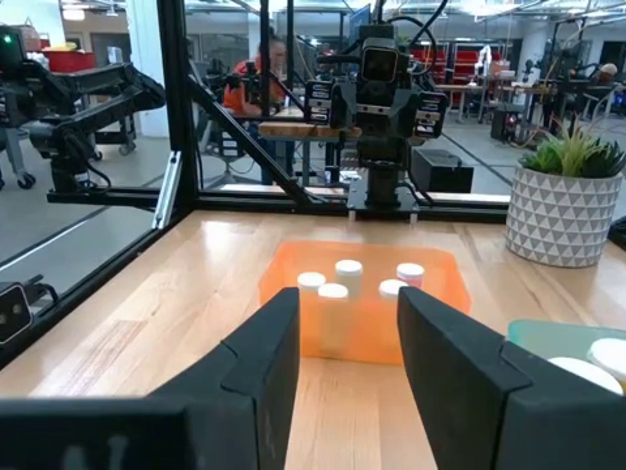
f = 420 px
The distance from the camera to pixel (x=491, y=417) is 6 centimeters.
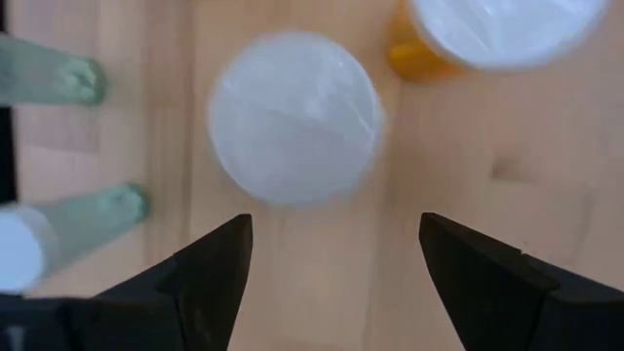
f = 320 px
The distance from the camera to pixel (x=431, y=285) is 15 centimeters.
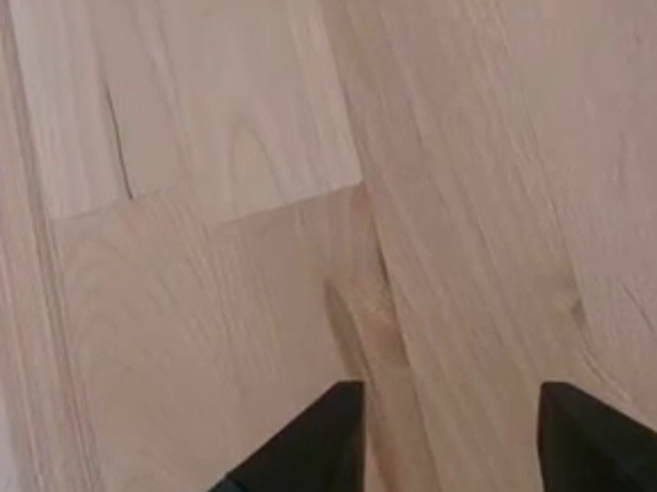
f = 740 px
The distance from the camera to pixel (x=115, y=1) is 23 centimeters.
